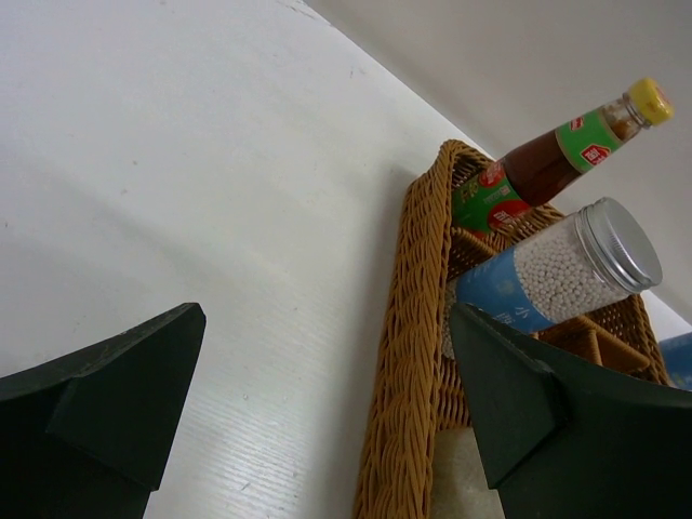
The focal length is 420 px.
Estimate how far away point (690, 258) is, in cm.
63.5
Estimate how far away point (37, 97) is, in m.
0.254
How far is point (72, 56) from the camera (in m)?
0.282
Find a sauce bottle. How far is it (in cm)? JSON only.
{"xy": [551, 151], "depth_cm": 31.8}
